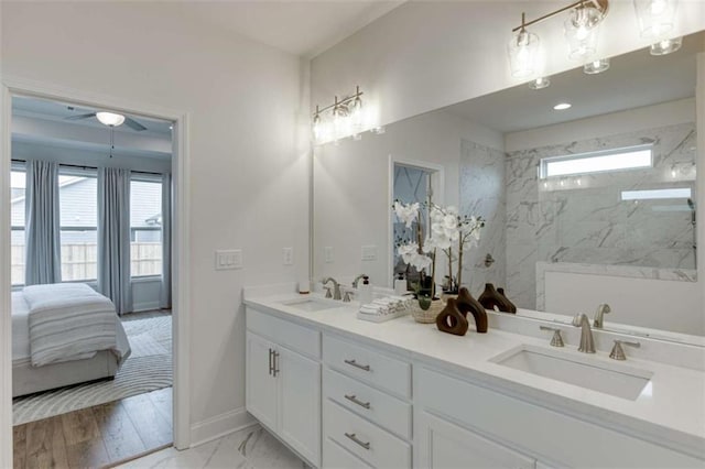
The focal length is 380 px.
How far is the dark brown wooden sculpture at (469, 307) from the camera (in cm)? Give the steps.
Opposite edges: (457, 293), (487, 329)
Actual size: about 21.9 cm
Size in the image = sqrt((487 - 457)^2 + (329 - 293)^2) = 47 px
Distance from the camera = focal length * actual size / size in the image = 380 * 21.9 / 47 = 177.1 cm
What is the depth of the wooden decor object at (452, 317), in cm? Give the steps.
Opposite edges: (452, 298), (452, 334)
Actual size: about 16.7 cm
Size in the image = 334 - 298 = 36 px
Distance from the camera = focal length * actual size / size in the image = 380 * 16.7 / 36 = 176.3 cm
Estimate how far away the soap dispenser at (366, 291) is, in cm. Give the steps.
Opposite edges: (364, 275), (366, 303)
Actual size: about 17.7 cm
Size in the image = sqrt((366 - 364)^2 + (303 - 275)^2) = 28 px
Distance from the camera = focal length * actual size / size in the image = 380 * 17.7 / 28 = 240.2 cm
